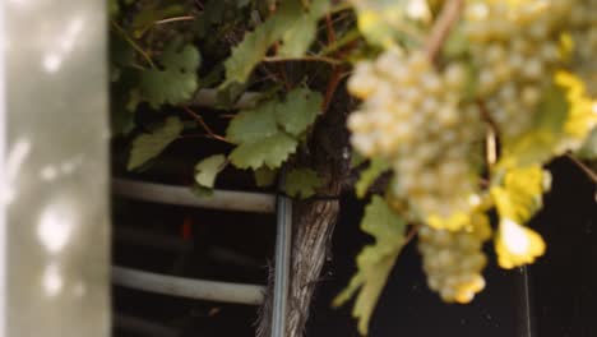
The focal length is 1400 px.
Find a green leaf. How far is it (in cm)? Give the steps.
Pixel: (374, 259)
Opposite edges: (359, 329), (388, 206)
Span in pixels = sqrt((388 - 359)^2 + (329 - 206)^2) = 126 px
Real span ≈ 11.9 cm
Depth = focal length * real span / span in pixels = 1400 * 11.9 / 126 = 132.2 cm
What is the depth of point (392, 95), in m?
1.13
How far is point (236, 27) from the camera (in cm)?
181.9
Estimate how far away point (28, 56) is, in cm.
126.3
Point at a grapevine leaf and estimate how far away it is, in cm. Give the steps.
Pixel: (517, 215)
Opposite edges: (513, 267), (523, 167)
Span in pixels = sqrt((523 - 513)^2 + (267 - 167)^2) = 100 px
Real span ≈ 9.0 cm
Depth = focal length * real span / span in pixels = 1400 * 9.0 / 100 = 126.0 cm
